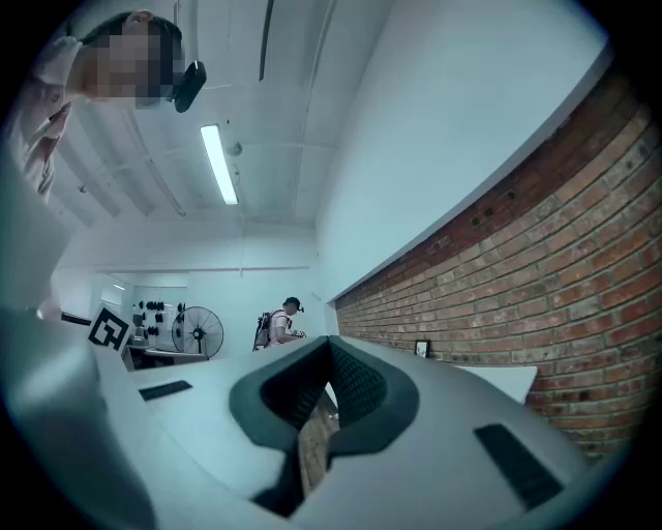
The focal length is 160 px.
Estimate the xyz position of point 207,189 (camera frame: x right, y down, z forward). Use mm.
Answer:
(-2230, -1301, 2212)

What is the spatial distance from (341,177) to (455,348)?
73.10 inches

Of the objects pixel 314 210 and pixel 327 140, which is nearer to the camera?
pixel 327 140

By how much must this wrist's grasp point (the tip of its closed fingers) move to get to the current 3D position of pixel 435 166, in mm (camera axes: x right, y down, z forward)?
(471, -482, 447)

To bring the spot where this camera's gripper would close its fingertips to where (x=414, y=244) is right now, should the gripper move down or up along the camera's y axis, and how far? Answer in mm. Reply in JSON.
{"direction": "up", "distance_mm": 153}

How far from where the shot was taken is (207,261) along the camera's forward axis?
2434 millimetres

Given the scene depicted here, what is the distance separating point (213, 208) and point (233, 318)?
87.52 inches

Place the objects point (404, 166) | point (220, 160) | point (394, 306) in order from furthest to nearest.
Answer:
point (220, 160) → point (394, 306) → point (404, 166)

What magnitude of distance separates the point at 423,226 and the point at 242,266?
111.03 inches

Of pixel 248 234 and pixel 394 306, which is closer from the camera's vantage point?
pixel 394 306

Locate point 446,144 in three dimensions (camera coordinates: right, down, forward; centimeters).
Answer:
(48.3, -49.8, 47.4)

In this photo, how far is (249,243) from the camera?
2788mm

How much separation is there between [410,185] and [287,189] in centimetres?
223.0

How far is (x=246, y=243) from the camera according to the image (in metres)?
2.77

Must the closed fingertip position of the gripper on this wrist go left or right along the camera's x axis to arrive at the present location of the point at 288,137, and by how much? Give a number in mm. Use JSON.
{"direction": "left", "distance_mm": 527}

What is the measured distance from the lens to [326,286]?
2.54 meters

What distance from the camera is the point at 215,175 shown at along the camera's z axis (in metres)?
1.62

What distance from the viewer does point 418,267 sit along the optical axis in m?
0.88

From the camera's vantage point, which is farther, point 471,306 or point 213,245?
point 213,245

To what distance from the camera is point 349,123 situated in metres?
1.38

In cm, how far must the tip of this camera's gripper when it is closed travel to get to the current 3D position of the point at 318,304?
266.1

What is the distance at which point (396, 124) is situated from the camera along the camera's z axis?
73.5cm

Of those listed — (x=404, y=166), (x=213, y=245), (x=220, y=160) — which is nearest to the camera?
(x=404, y=166)

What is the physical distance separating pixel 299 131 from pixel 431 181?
173.8 cm

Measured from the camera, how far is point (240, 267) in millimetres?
2575

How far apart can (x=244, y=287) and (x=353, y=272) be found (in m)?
2.00

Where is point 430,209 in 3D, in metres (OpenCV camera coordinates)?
(0.449, -0.240, 0.619)
